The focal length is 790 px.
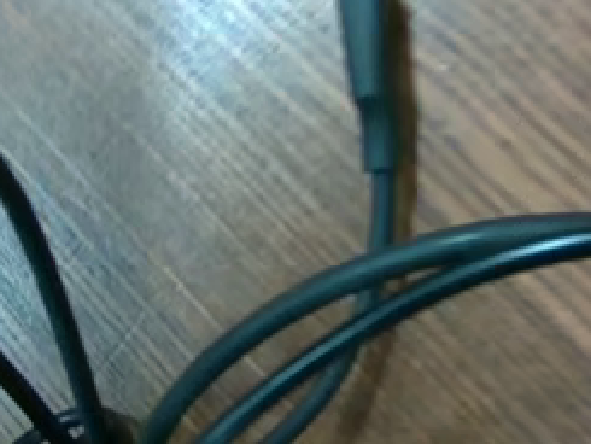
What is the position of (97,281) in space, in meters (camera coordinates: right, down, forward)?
(-0.042, 0.012, 0.161)

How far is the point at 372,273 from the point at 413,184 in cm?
2.1

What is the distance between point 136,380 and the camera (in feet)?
0.52

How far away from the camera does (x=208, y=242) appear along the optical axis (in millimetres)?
156

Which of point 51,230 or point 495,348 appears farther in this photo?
point 51,230

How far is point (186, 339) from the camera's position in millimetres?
156

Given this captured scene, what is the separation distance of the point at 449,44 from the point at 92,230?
7.9 cm

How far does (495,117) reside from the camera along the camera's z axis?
0.472 ft

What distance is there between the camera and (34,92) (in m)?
0.17

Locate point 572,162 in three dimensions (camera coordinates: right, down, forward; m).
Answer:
(0.046, -0.010, 0.141)

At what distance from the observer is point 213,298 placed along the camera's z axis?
0.15 meters

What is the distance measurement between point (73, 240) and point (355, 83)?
0.220ft

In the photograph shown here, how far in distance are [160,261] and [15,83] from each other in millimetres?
53

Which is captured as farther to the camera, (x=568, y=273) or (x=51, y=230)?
(x=51, y=230)

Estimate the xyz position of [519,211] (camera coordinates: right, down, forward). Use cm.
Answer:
(3.8, -0.2, 14.3)

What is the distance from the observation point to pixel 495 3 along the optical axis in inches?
5.70

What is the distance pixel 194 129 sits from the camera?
0.516 ft

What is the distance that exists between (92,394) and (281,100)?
0.232 feet

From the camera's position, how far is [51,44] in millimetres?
166

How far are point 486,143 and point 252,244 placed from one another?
4.6 centimetres
